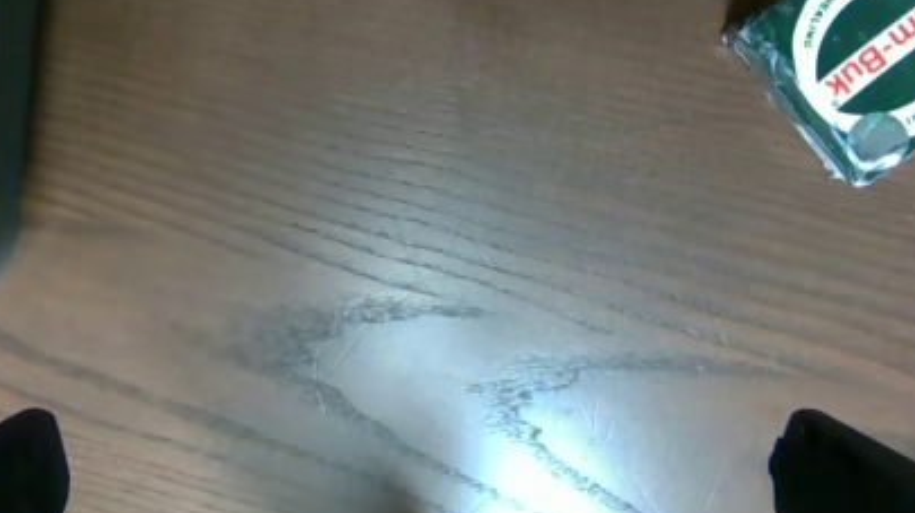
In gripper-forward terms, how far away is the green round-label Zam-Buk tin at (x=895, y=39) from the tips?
The approach-axis offset between the TCP and the green round-label Zam-Buk tin at (x=895, y=39) is 14.3 cm.

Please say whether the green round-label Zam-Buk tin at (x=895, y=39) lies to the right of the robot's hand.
yes

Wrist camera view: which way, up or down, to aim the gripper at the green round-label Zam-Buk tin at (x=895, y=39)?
Seen from the hand camera, aiming at the green round-label Zam-Buk tin at (x=895, y=39) calls for a shift up.

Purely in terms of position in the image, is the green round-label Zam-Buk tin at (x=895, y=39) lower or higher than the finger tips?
In the image, the green round-label Zam-Buk tin at (x=895, y=39) appears higher than the finger tips.

